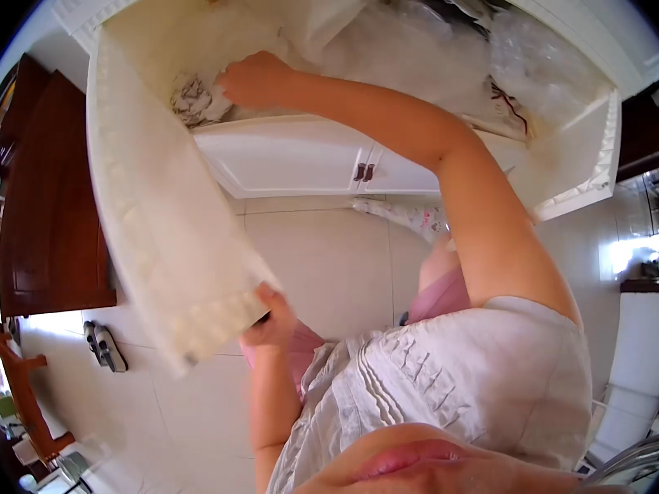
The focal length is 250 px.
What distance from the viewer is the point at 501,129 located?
45.4 centimetres

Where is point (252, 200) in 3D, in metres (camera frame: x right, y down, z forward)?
(-0.275, -0.166, 0.866)

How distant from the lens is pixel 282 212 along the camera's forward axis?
0.87 m

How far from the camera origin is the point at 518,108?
43.0 centimetres

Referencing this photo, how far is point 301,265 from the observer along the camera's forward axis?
0.87 meters

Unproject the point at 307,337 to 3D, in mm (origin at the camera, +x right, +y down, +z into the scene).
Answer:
(-52, 207, 552)

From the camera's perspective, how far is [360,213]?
33.99 inches

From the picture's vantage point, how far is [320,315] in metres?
0.84

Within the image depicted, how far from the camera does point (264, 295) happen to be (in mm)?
238

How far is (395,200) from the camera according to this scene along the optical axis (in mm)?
855

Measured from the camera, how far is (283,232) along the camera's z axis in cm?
86.5
